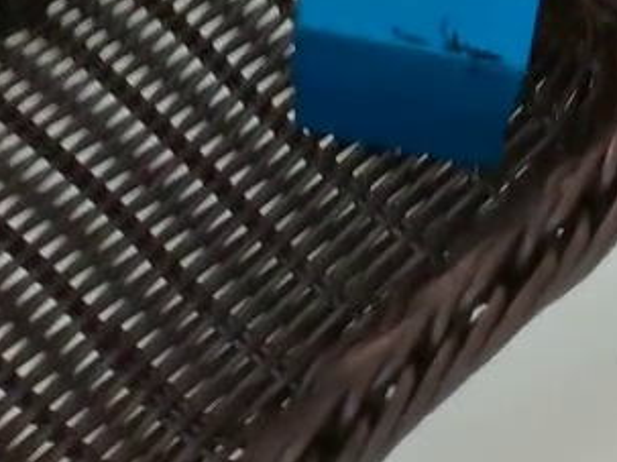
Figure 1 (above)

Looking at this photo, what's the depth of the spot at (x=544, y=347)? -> I'd estimate 431 millimeters.
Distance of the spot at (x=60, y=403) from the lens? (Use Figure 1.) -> Looks like 379 millimeters.
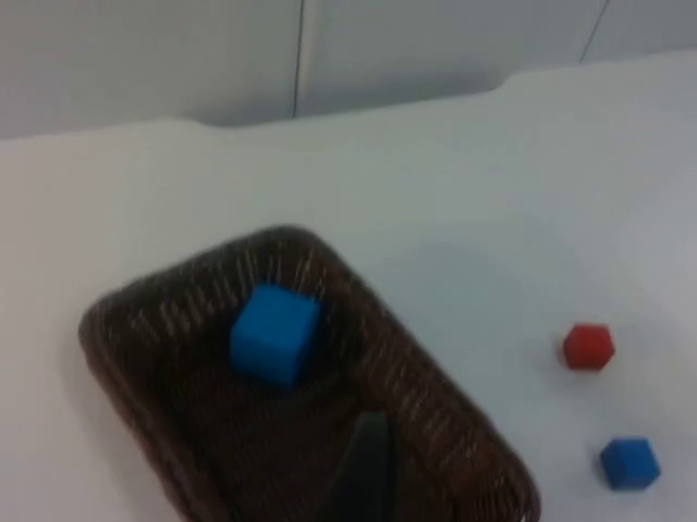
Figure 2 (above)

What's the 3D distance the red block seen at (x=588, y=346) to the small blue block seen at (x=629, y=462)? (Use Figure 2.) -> That's roughly 100 millimeters.
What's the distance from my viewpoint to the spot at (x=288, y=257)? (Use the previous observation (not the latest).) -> It's roughly 402 millimeters from the lens.
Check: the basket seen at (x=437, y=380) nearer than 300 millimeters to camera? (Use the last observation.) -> no
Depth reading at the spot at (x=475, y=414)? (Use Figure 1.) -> The camera is 419 millimeters from the spot at (x=475, y=414).
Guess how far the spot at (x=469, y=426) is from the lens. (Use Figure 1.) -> The depth is 417 millimeters.
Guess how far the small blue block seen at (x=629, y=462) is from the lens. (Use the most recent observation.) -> 481 millimeters, roughly.
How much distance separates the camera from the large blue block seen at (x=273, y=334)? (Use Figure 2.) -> Somewhere near 466 millimeters.
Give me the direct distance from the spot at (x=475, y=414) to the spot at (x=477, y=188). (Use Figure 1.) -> The distance is about 76 millimeters.
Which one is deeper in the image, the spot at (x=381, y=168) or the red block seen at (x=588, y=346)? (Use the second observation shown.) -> Probably the spot at (x=381, y=168).
